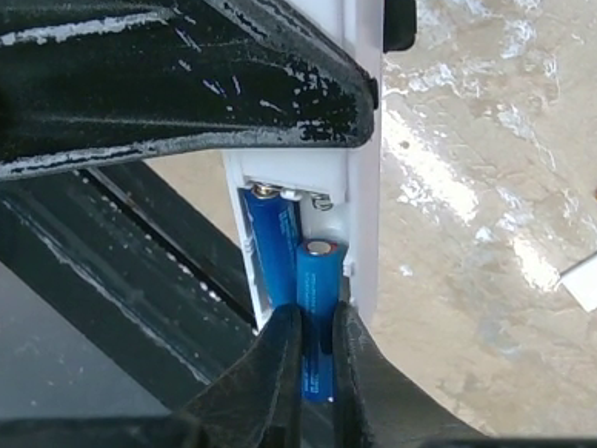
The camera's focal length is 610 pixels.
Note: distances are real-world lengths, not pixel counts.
Straight-line distance, the point at (248, 25) to the point at (273, 236): 5.3 cm.
The point at (365, 297) appears at a camera distance of 14.7 cm.
The point at (528, 170) lies at a distance from the point at (453, 376) of about 15.0 cm.
From the viewpoint of this photo, the point at (273, 236) is 13.3 cm away.
The distance from the camera to the point at (528, 170) is 33.8 cm.
The estimated depth of the point at (248, 25) from the camera is 9.1 cm.
